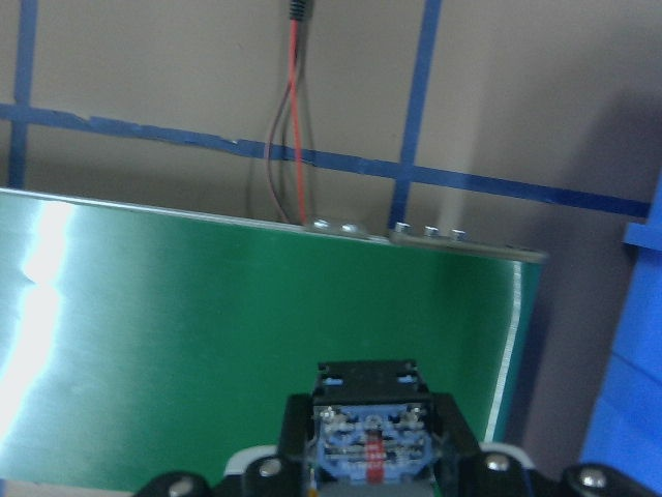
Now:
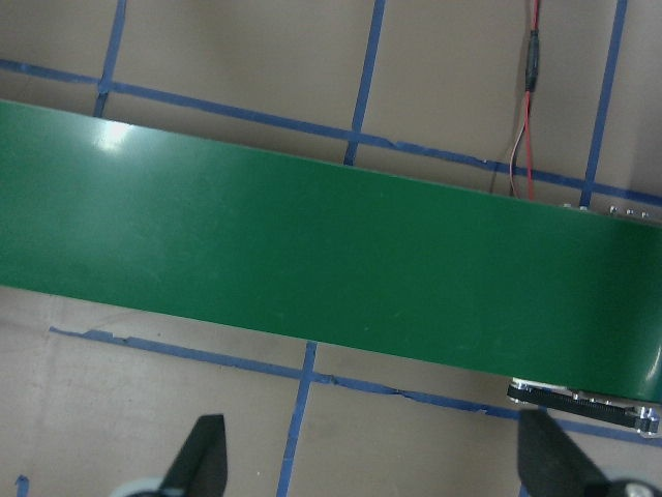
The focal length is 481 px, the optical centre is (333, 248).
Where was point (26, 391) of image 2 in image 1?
out of view
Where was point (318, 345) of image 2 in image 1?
hidden
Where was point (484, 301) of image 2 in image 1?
[183, 393]
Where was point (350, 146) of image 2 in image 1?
[15, 129]
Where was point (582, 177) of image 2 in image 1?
[396, 159]
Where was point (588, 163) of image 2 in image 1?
[403, 135]
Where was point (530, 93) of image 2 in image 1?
[297, 23]
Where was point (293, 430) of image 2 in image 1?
out of view
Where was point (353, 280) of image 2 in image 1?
out of view
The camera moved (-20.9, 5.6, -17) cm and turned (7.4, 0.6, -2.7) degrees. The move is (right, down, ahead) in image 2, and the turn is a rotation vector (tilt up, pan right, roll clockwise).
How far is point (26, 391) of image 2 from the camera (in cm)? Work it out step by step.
Match in image 1: out of view, so can't triangulate
Depth: about 46.2 cm
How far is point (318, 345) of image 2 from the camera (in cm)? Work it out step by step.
Match in image 1: hidden, so can't triangulate
Depth: about 47.2 cm
